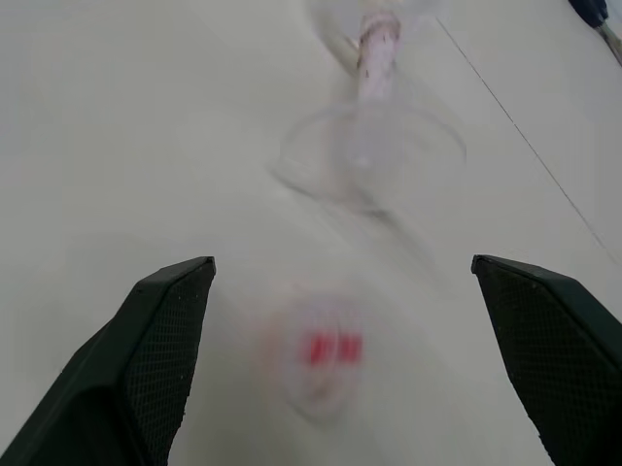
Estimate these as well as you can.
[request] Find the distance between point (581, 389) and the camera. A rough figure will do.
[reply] about 6 centimetres
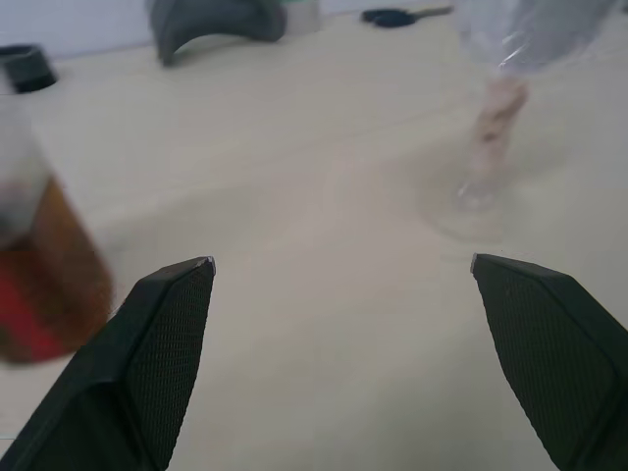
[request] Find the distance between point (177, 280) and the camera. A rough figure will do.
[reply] about 8 centimetres
